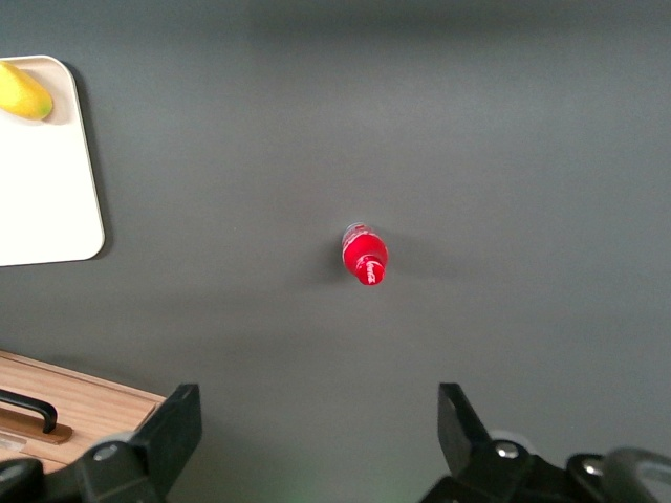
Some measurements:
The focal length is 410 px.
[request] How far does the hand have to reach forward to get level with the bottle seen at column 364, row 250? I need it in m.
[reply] Counting only the direction the gripper points, the bottle seen at column 364, row 250 is ahead of the jaw tips by 0.265 m.
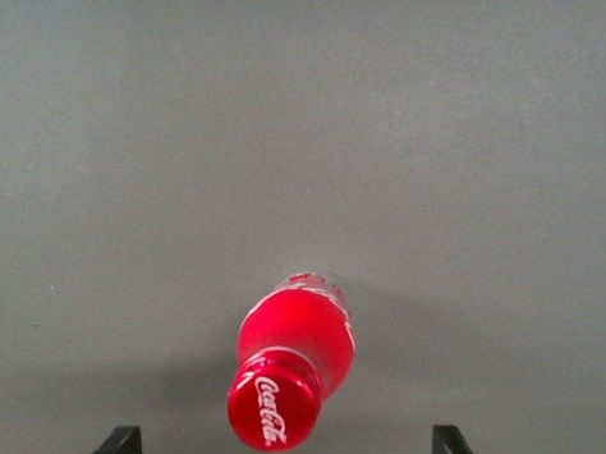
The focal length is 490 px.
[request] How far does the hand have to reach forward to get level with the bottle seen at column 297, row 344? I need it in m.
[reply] Counting only the direction the gripper points, the bottle seen at column 297, row 344 is ahead of the jaw tips by 0.007 m.
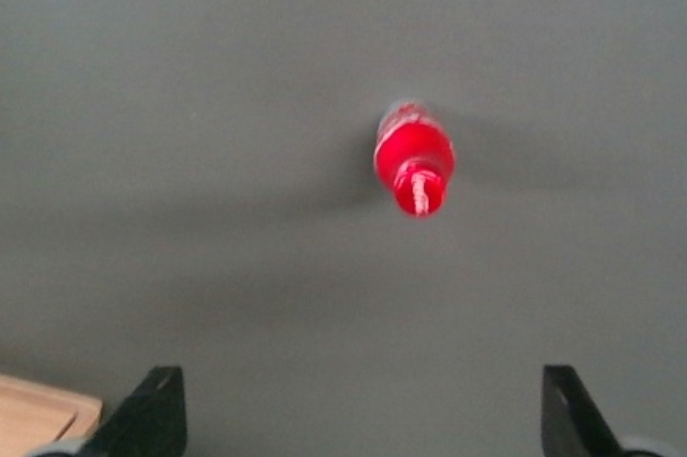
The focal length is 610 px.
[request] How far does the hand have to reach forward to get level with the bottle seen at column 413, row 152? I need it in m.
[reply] Counting only the direction the gripper points, the bottle seen at column 413, row 152 is ahead of the jaw tips by 0.191 m.
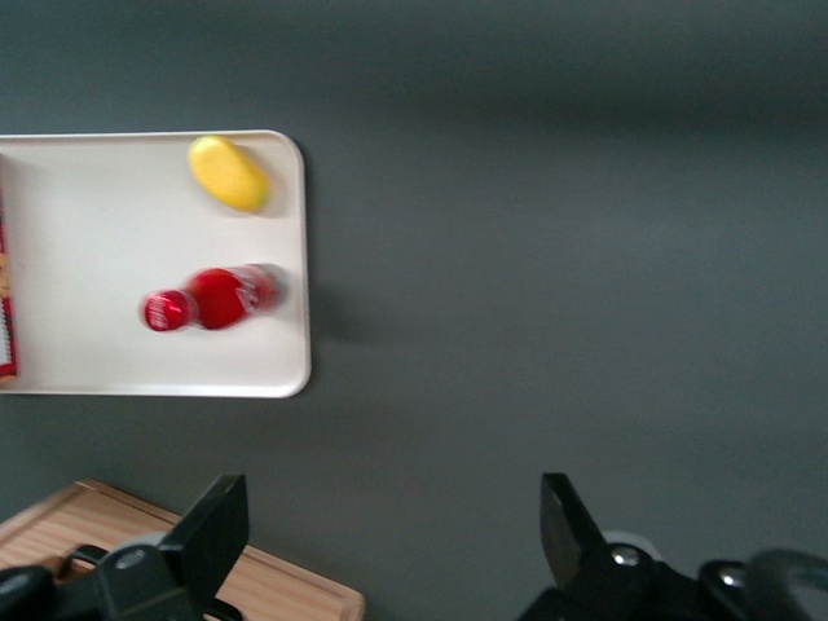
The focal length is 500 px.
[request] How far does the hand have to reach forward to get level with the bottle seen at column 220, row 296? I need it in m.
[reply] Counting only the direction the gripper points, the bottle seen at column 220, row 296 is ahead of the jaw tips by 0.233 m.
